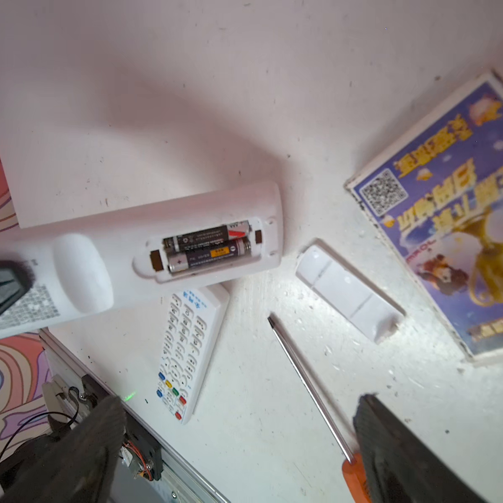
**Question:** Horizontally speaking, would a leftward step take the gripper away from the blue printed box seen at 497,226?
(1) No
(2) Yes
**Answer:** (2) Yes

**Question:** Hey, the place where the small white cover seen at 348,291 is: how would the blue printed box seen at 497,226 have to move to get there, in the camera's left/right, up/down and forward/back?
(1) left by 30mm; up by 30mm; forward by 60mm
(2) right by 30mm; up by 30mm; forward by 60mm
(3) right by 30mm; down by 30mm; forward by 60mm
(4) left by 30mm; down by 30mm; forward by 60mm
**Answer:** (4) left by 30mm; down by 30mm; forward by 60mm

